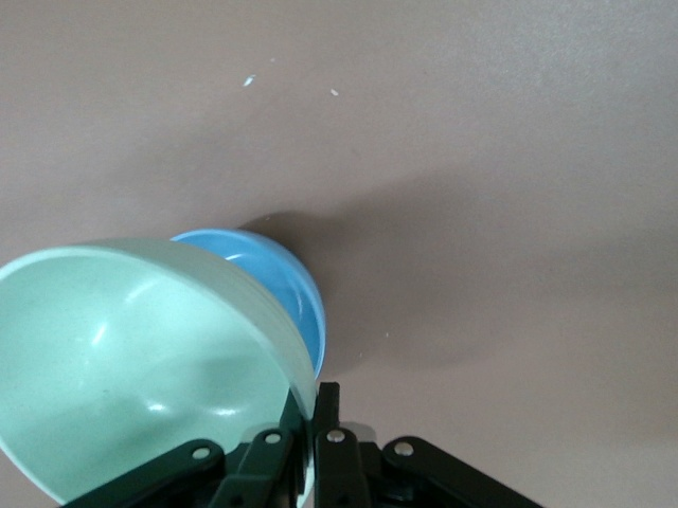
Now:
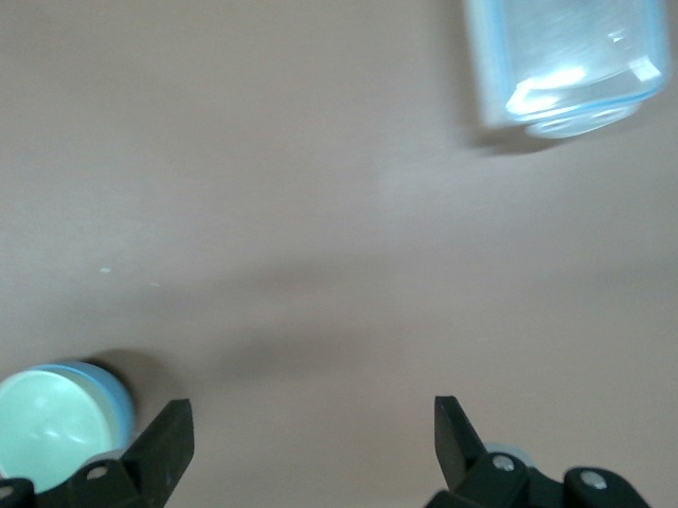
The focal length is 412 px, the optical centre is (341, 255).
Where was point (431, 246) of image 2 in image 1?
out of view
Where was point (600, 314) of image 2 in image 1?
out of view
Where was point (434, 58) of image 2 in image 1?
out of view
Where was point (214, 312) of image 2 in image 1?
[441, 132]
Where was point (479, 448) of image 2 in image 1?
on the gripper
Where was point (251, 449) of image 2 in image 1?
[505, 359]
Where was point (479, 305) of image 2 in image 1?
out of view
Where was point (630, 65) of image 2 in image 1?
out of view
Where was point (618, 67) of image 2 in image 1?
out of view
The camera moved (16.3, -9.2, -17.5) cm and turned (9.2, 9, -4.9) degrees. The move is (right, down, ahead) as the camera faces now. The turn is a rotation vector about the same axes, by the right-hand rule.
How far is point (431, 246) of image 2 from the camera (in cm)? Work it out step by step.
Same point in image 1: out of view, so can't triangulate
Estimated depth ≈ 42.1 cm
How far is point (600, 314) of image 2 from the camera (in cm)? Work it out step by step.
Same point in image 1: out of view, so can't triangulate
Estimated depth ≈ 41.8 cm
